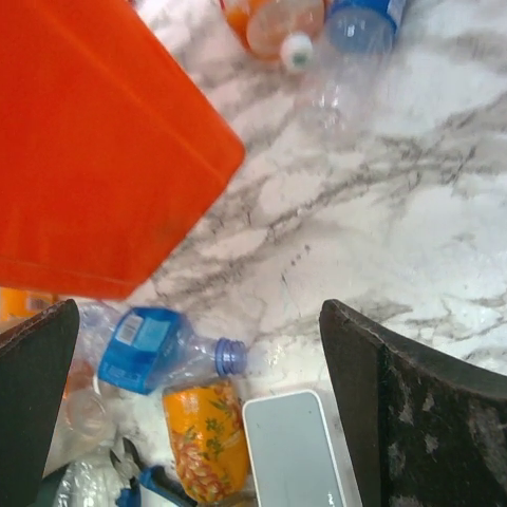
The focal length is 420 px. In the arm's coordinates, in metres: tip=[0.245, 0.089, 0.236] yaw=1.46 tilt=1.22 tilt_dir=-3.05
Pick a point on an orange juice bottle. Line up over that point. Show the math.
Orange juice bottle: at (275, 29)
Going straight down, the gripper lands at: (348, 350)
Error right in the image ≈ -0.023 m
Error up in the image ≈ 0.300 m
Image right, in the arm's axes = (cos(yaw), sin(yaw)) = (cos(1.46), sin(1.46)) = (0.111, 0.994)
Image up, in the arm's axes = (-sin(yaw), cos(yaw)) = (-0.994, 0.111)
Move = error right × image right + error up × image up = -0.023 × (0.111, 0.994) + 0.300 × (-0.994, 0.111) = (-0.301, 0.010) m
Goal = tip + move = (0.245, 0.089) + (-0.301, 0.010) = (-0.056, 0.099) m
Distance to move = √((-0.301)² + 0.010²) = 0.301 m
Lined up before the move (within 0.02 m)? 0.301 ≥ 0.02, so no
